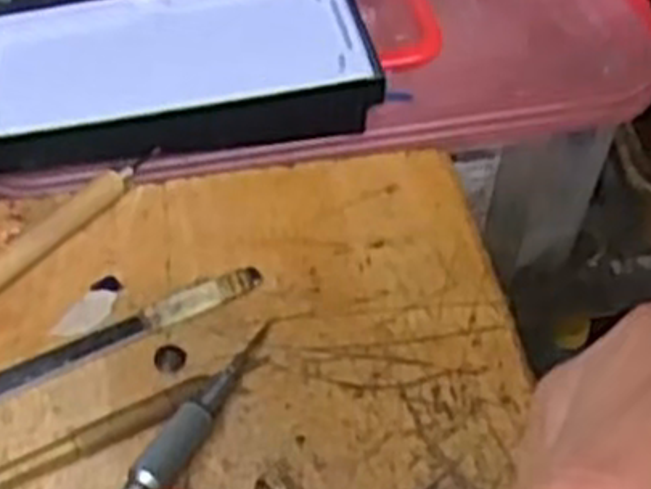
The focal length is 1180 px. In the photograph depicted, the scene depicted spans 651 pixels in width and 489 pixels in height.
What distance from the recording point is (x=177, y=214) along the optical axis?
1.434 feet

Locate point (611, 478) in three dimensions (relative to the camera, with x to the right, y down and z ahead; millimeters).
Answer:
(39, 32, 169)

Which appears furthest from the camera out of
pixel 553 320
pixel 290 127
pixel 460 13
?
pixel 553 320

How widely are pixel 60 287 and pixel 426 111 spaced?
186mm

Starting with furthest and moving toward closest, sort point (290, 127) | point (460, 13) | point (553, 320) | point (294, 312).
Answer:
point (553, 320) > point (460, 13) > point (290, 127) > point (294, 312)

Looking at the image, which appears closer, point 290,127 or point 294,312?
point 294,312

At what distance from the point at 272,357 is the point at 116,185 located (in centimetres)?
9.3

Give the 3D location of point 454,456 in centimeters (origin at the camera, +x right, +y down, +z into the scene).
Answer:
(4.0, 6.6, 37.9)

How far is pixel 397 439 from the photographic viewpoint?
382 millimetres

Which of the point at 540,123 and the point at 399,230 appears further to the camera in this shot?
the point at 540,123

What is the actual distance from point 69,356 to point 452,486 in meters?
0.133

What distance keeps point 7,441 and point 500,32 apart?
30.2 cm

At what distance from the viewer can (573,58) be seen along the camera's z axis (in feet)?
1.787

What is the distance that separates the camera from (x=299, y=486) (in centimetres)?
36.8

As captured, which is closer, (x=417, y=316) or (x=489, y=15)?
(x=417, y=316)

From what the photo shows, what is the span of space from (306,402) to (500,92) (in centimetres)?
19.7

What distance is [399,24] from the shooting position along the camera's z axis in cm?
54.7

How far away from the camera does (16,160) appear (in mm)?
470

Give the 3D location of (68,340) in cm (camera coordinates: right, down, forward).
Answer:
(-8.8, 3.3, 39.8)

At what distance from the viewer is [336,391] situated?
0.392 metres

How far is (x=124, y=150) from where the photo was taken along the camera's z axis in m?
0.478

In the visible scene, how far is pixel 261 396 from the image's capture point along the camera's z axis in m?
0.389

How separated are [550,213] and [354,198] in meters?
0.180
